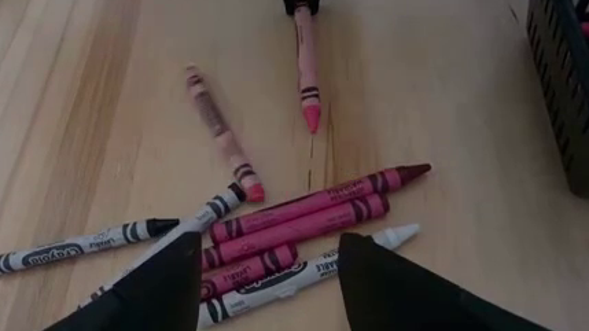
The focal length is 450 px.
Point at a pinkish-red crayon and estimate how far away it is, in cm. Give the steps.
Position in the image: (385, 181)
Opposite edges: (210, 236), (430, 167)
Size in pixels = √((430 − 210)² + (236 − 167)²) = 231 px
Actual size ≈ 9.2 cm
Depth = focal length × actual size ÷ size in pixels = 450 × 9.2 ÷ 231 = 17.9 cm
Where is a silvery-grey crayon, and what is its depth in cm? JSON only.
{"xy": [143, 230], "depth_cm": 18.9}
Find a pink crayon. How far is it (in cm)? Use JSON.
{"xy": [210, 114], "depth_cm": 21.6}
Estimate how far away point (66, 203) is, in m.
0.21
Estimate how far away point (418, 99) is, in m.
0.20
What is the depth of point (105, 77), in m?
0.25
